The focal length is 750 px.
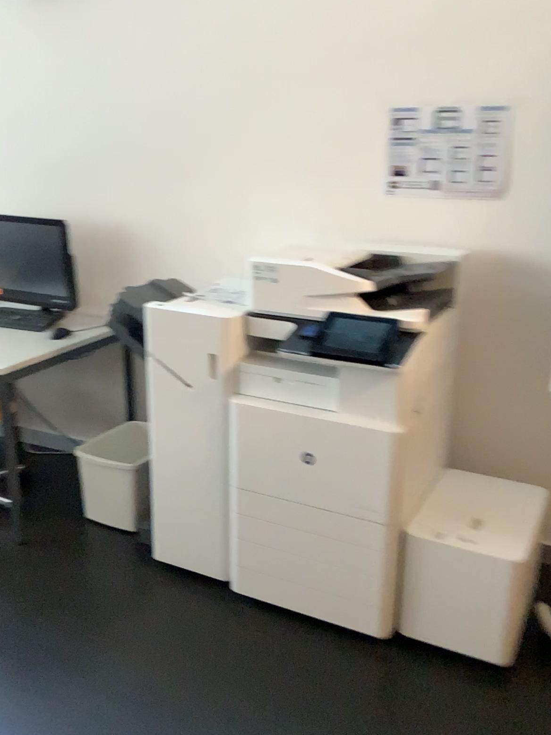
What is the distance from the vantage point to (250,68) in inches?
113

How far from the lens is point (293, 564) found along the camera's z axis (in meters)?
2.46

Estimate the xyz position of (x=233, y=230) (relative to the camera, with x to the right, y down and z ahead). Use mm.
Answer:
(-175, -559, 3093)

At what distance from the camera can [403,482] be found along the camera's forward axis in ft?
7.12

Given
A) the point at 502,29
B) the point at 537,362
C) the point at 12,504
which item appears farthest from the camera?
the point at 12,504

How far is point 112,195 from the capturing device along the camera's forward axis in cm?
332

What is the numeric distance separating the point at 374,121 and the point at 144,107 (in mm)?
1010

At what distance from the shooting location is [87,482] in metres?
3.37

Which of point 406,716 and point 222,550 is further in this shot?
point 222,550

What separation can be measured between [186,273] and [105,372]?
2.34 feet

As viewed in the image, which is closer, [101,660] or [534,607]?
[101,660]

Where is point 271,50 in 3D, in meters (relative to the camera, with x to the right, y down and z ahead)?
(-0.01, -1.18, 2.82)

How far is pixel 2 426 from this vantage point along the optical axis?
3.16 m

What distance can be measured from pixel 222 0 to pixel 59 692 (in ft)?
8.09

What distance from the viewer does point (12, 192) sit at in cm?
358

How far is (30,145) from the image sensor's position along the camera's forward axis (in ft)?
11.4

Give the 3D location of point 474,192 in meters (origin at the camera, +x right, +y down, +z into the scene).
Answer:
(0.69, -0.61, 2.62)

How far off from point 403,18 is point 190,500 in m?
1.81

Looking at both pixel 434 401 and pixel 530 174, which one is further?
pixel 530 174

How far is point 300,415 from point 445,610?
74cm

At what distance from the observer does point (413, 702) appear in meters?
2.17

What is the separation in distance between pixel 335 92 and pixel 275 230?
564mm

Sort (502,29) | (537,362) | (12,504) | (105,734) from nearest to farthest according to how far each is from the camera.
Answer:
(105,734) < (502,29) < (537,362) < (12,504)
